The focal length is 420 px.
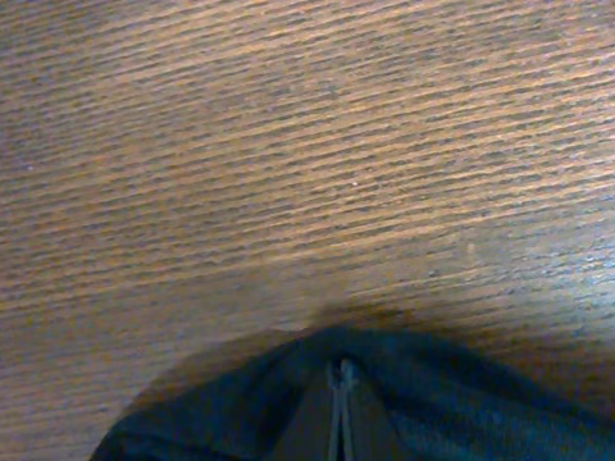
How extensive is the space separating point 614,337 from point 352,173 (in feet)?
0.231

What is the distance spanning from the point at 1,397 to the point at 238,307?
73mm

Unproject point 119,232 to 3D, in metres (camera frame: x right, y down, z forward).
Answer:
(-0.048, 0.001, 0.111)

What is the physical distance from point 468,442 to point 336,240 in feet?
0.188

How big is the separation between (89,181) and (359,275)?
0.074m

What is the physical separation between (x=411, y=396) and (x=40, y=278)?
0.101m

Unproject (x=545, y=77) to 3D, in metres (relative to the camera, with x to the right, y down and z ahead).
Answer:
(0.053, -0.034, 0.088)

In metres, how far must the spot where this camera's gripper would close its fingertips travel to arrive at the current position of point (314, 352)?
0.009

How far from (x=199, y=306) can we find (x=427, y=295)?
57mm

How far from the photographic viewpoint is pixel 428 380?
0.095 metres

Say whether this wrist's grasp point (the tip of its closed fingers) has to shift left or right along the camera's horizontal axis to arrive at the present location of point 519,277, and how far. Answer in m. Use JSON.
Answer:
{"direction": "right", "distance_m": 0.041}

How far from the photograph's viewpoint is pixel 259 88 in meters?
0.101

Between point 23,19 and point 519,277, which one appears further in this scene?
point 23,19

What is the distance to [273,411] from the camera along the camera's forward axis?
0.343 ft

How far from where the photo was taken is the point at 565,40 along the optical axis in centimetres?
8.7

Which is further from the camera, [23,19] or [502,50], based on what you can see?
[23,19]

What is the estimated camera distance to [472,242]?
0.094 metres

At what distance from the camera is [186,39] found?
10.4 centimetres

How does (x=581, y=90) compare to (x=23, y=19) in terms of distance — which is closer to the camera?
(x=581, y=90)

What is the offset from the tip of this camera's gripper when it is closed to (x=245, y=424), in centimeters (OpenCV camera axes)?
(-2.3, 1.5, 1.1)

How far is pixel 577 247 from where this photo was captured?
8.8cm

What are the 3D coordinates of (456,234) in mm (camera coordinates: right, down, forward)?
(35, 1, 94)

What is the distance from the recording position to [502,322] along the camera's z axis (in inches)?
3.64

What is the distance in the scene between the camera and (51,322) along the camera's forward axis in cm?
11.7

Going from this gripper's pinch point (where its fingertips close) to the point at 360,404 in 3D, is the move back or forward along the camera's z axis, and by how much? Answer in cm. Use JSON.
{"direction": "back", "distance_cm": 2.6}
